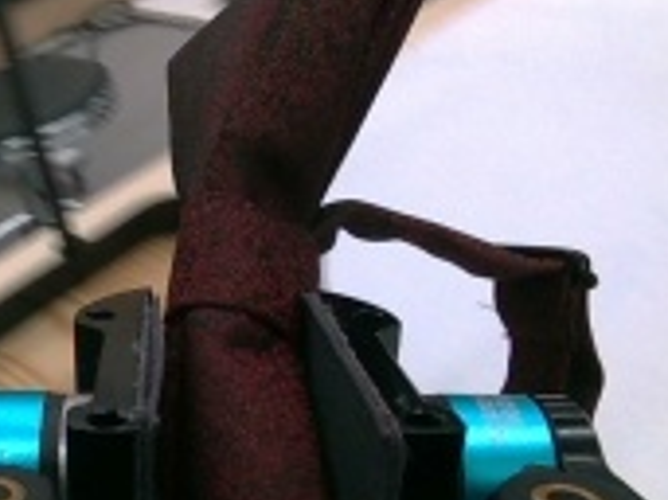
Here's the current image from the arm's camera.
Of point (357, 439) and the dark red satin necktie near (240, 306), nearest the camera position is point (357, 439).
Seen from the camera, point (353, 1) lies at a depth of 4.9 inches.
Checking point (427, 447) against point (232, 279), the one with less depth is point (427, 447).
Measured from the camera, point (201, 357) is 3.8 inches away.
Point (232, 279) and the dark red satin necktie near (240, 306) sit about 0.2 inches from each other.
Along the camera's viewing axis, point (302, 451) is 3.6 inches out.
